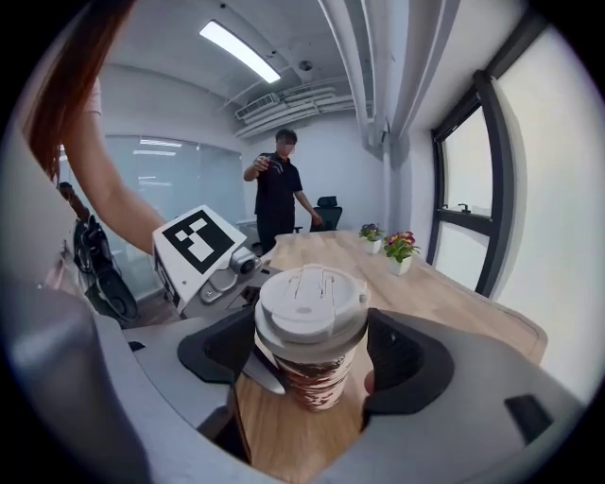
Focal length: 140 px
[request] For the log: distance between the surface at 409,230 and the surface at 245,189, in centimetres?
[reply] approx 356.9 centimetres
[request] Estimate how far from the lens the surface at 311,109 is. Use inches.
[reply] 81.0 inches from the camera.
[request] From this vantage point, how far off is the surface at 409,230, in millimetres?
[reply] About 1366 millimetres from the camera.
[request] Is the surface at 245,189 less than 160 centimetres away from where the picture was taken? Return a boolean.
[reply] false
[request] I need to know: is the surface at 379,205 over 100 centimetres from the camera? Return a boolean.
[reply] true
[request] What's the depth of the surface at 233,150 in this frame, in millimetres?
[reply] It's roughly 2826 millimetres from the lens.
